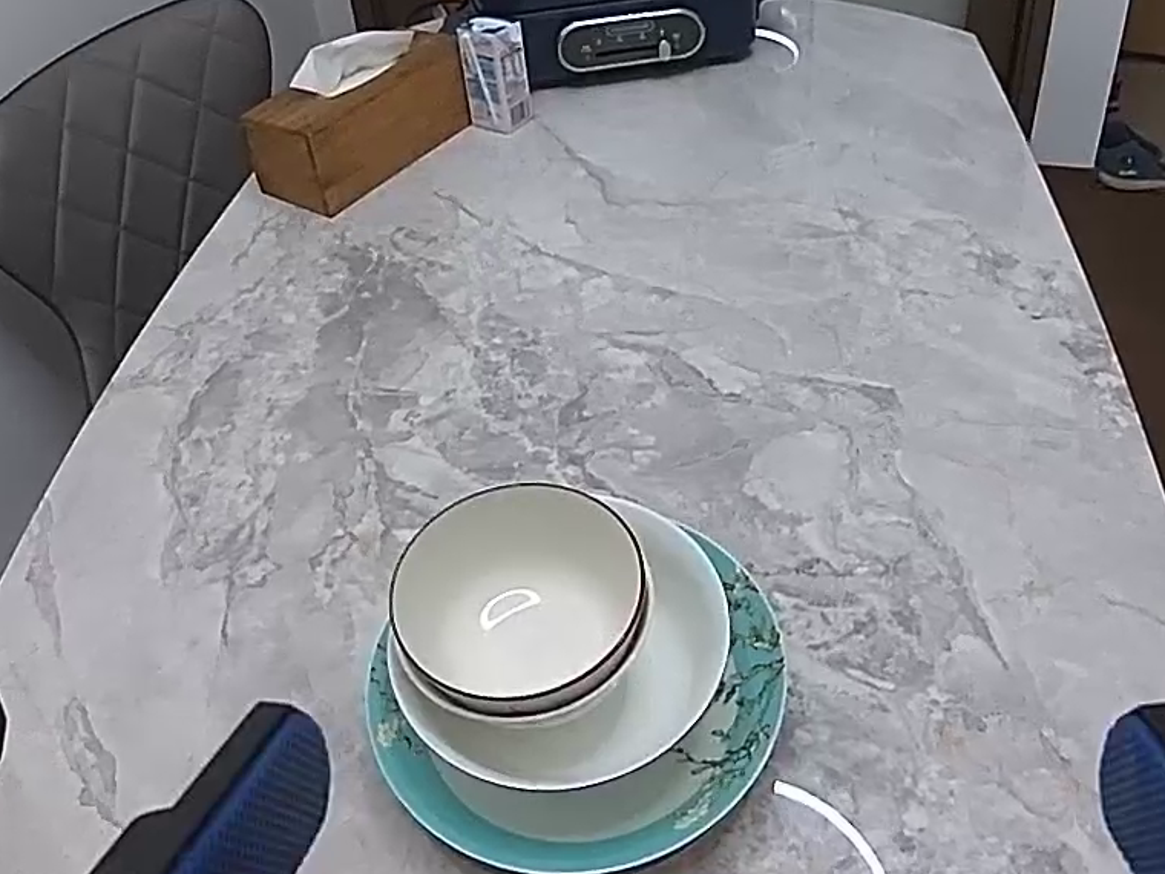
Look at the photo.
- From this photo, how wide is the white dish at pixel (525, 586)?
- roughly 113 mm
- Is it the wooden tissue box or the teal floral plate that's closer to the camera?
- the teal floral plate
